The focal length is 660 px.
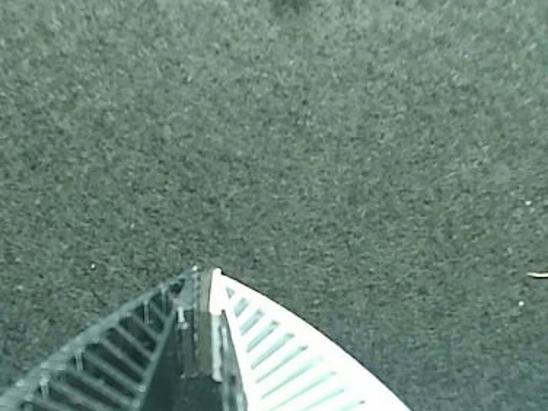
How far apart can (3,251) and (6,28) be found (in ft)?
0.184

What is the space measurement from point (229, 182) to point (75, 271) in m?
0.043

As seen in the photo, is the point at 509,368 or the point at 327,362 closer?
the point at 327,362

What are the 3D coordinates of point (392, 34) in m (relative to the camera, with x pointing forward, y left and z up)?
(0.161, -0.029, 0.042)

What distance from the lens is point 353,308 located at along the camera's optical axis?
0.156 metres

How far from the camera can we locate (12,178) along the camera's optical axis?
0.163 metres

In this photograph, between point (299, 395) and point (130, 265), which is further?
point (130, 265)

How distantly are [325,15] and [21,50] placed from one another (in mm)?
77

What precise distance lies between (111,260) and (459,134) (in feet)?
0.293

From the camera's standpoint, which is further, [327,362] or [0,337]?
[0,337]

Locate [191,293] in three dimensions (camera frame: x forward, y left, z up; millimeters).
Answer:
(131, 16, -18)

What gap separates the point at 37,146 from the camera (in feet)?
0.536

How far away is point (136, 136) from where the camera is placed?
0.162 metres

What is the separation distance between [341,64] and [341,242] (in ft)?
0.142

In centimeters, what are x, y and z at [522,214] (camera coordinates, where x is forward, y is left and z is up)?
(15.6, -5.9, -0.2)

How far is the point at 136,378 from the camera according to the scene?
0.338 ft

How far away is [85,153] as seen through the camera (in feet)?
0.532

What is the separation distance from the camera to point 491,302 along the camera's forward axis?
0.155 m

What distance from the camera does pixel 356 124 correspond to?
160 mm

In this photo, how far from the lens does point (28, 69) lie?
16.5 cm

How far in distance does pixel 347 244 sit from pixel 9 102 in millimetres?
91
